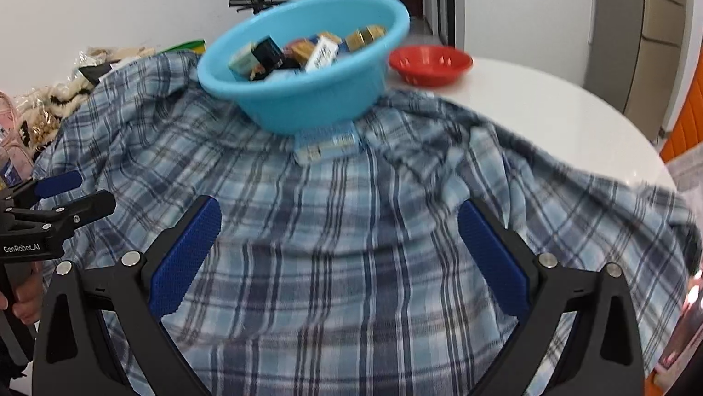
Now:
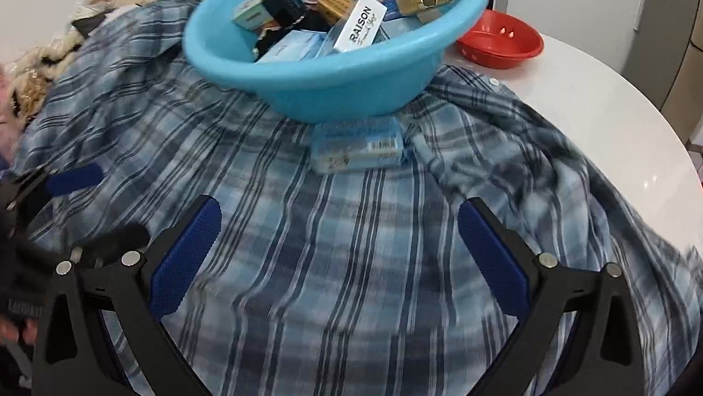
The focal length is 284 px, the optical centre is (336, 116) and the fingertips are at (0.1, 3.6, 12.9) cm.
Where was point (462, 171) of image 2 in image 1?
[402, 147]
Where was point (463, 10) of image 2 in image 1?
[389, 36]
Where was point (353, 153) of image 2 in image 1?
[324, 146]
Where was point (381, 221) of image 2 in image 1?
[347, 187]
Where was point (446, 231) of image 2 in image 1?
[393, 185]
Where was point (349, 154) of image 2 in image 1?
[321, 146]
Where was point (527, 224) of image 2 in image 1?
[450, 167]
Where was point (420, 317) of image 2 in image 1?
[382, 237]
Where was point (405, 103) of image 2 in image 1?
[360, 114]
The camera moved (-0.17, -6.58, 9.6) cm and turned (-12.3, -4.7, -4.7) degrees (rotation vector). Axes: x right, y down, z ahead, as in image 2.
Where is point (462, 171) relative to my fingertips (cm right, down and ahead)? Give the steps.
In image 1: (402, 147)
Lens distortion: small
Corrected for the turn = (402, 147) rotated by (12.3, 4.7, 4.7) degrees = (427, 92)
Parallax in y = 92 − 171 = -79 px
Pixels from centre = 92 − 116 = -24 px
Depth = (focal length × move down − pixels from centre × move ahead) / parallax = (284 × (-6.58) − (-24) × 9.6) / (-79) = (-1868.72 − (-230.4)) / (-79) = -1638.32 / (-79) = 20.7 cm
Right of the camera ≈ 10.1 cm
Down from the camera ≈ 4.3 cm
From the fingertips = (right, down, depth) − fingertips = (10.1, 4.3, 20.7) − (0.1, 3.6, 12.9) = (10.0, 0.7, 7.8) cm
Is that point where the fingertips would close? no
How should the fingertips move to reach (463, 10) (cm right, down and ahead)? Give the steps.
In image 1: (389, 36)
Lens distortion: too large to triangulate
Depth ≈ 17.2 cm
Right of the camera ≈ 8.7 cm
Down from the camera ≈ -7.3 cm
From the fingertips = (right, down, depth) − fingertips = (8.7, -7.3, 17.2) − (0.1, 3.6, 12.9) = (8.6, -10.9, 4.3) cm
Is that point where the fingertips would close? no
